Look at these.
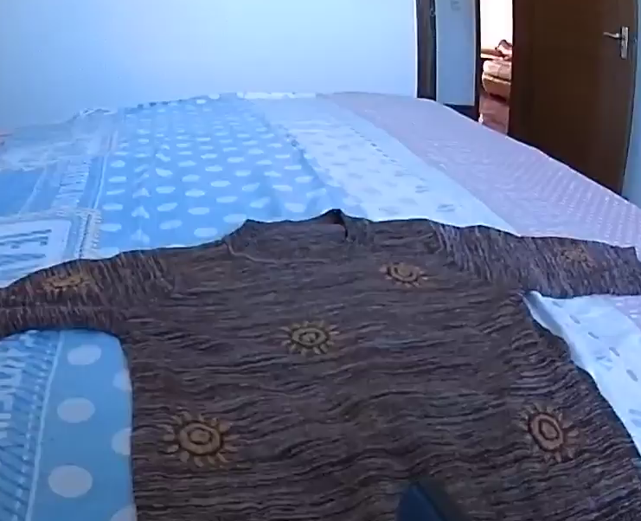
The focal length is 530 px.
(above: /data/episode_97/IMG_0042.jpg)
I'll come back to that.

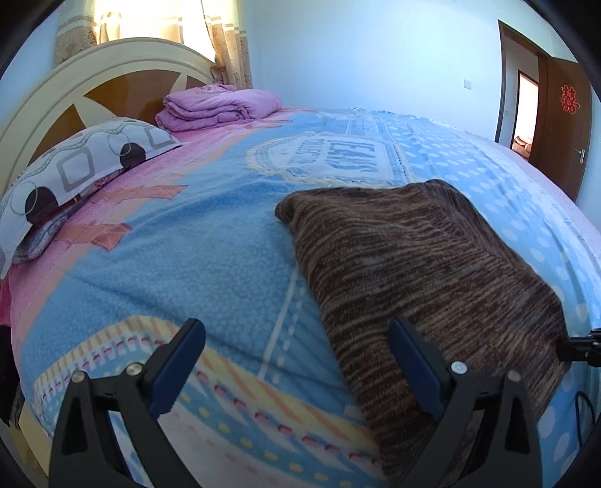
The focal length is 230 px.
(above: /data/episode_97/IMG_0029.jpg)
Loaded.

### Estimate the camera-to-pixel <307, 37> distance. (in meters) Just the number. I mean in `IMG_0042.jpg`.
2.401

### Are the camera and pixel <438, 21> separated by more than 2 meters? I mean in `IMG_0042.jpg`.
Yes.

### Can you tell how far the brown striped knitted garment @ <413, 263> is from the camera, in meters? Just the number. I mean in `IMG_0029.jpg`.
0.128

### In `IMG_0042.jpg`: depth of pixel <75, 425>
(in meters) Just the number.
0.345

